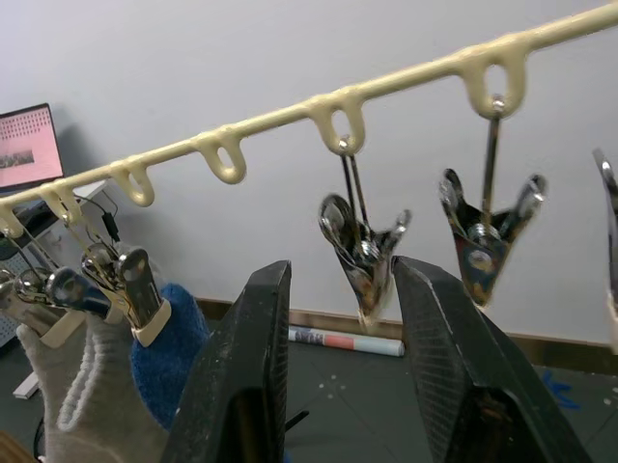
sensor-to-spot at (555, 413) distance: 5.8cm.
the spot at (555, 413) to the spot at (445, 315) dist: 2.2cm.
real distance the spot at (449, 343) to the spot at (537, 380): 1.4cm.
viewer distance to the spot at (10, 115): 104.6cm.
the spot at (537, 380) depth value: 6.2cm.
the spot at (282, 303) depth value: 7.9cm.
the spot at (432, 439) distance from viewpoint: 7.6cm.
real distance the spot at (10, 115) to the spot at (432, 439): 134.9cm.
